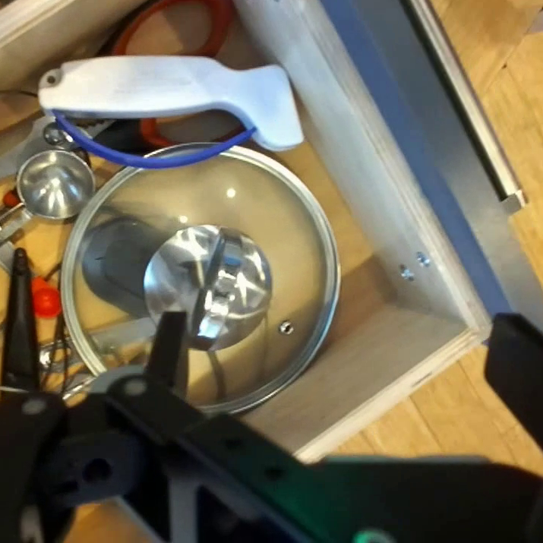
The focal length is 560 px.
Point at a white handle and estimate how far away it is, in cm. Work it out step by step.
Pixel: (124, 86)
Opposite edges: (52, 70), (297, 111)
Apparent size = sqrt((297 - 52)**2 + (111 - 70)**2) = 248 px
Real size ~ 13.5 cm
Distance from the camera = focal length * real size / apparent size = 560 * 13.5 / 248 = 30.5 cm
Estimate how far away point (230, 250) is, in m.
0.308
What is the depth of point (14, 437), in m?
0.099
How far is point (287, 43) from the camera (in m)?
0.295
